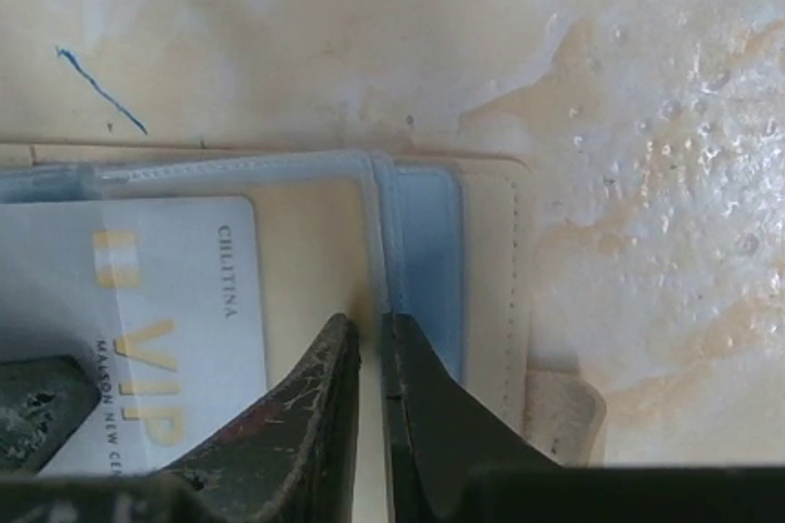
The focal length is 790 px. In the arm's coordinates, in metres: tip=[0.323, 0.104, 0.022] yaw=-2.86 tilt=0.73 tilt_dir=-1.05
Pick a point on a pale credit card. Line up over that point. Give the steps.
Pale credit card: at (122, 277)
Spot straight below the gripper: (382, 315)
Error right in the image ≈ -0.051 m
Error up in the image ≈ 0.006 m
Image right, in the arm's axes = (cos(yaw), sin(yaw)) = (cos(-2.86), sin(-2.86)) = (-0.961, -0.278)
Image up, in the arm's axes = (-sin(yaw), cos(yaw)) = (0.278, -0.961)
Move = error right * image right + error up * image up = -0.051 * (-0.961, -0.278) + 0.006 * (0.278, -0.961) = (0.051, 0.008) m
Goal = tip + move = (0.323, 0.104) + (0.051, 0.008) = (0.374, 0.112) m
Distance to move = sqrt(0.051^2 + 0.008^2) = 0.052 m
Lined up before moving (within 0.02 m)? 0.052 >= 0.02, so no
